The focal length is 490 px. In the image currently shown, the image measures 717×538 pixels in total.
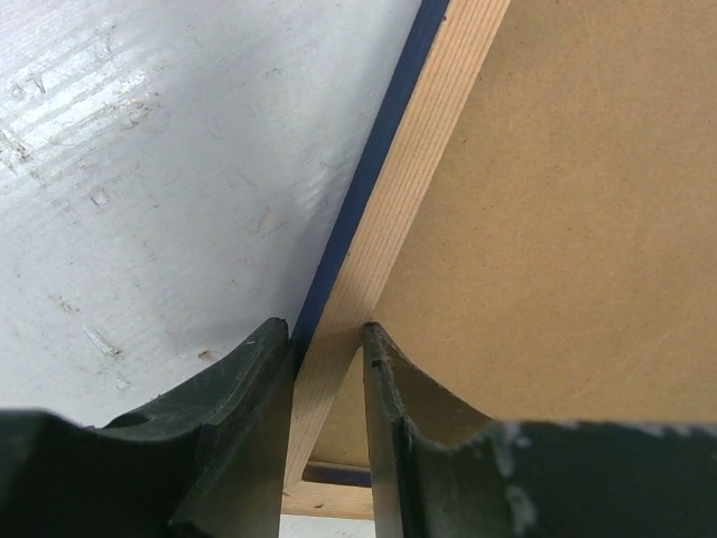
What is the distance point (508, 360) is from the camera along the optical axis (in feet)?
0.595

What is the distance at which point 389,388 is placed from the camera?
90 mm

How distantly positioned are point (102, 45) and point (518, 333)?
0.155 metres

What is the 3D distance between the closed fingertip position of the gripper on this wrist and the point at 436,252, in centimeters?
4.2

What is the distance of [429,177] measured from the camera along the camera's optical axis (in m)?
0.132

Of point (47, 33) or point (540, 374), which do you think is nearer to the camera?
point (47, 33)

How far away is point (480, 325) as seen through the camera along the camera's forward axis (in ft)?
0.560

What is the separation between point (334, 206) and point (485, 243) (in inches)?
2.00

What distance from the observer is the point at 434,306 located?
0.532ft

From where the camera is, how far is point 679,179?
168 mm

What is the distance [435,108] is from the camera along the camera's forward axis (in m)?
0.126

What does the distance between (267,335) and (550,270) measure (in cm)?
10.2

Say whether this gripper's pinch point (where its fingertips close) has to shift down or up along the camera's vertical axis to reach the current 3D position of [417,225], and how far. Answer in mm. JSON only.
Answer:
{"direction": "up", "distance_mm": 32}

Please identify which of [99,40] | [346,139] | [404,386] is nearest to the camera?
[404,386]

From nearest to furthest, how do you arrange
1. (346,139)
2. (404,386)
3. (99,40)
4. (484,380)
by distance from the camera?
(404,386) → (99,40) → (346,139) → (484,380)

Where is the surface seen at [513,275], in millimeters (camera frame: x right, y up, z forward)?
(52, -2, 166)

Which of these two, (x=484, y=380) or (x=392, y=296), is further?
(x=484, y=380)

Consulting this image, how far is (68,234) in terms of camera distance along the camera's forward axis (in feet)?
0.412

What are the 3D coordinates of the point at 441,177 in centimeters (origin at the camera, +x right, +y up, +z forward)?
(2.4, 2.7, 14.4)

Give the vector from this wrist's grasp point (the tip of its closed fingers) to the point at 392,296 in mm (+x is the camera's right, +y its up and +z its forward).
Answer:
(21, 10, 7)

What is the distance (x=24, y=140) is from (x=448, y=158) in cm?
11.1

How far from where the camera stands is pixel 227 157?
0.130 meters

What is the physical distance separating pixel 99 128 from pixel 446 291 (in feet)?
0.365

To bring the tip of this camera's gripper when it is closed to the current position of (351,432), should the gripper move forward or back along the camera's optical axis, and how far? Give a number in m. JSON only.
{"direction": "forward", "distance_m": 0.024}

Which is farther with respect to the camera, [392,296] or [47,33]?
[392,296]

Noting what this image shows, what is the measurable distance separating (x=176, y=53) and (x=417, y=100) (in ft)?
0.199

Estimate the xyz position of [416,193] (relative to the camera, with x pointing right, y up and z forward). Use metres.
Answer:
(0.016, 0.021, 0.133)
